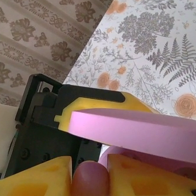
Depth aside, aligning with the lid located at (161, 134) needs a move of 1.7 centimetres right and 3.5 centimetres up.
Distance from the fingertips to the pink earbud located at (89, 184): 1.8 centimetres.
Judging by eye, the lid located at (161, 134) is 5.7 centimetres from the camera.
